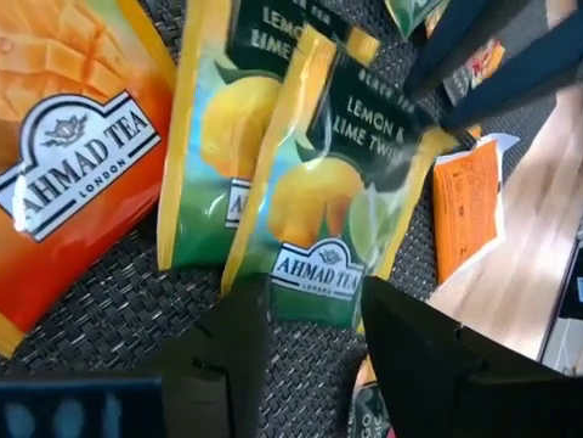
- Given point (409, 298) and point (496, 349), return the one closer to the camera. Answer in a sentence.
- Looking at point (409, 298) and point (496, 349), the camera sits closer to point (496, 349).
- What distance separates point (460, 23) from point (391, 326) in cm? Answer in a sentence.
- The distance from point (460, 23) to point (391, 326) is 9.1 centimeters.
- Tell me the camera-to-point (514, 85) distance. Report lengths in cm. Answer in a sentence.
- Along the camera's viewing axis, point (514, 85) is 10.7 centimeters out.
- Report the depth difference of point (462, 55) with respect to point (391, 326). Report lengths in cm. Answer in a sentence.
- The depth of point (462, 55) exceeds that of point (391, 326) by 3.8 centimeters.
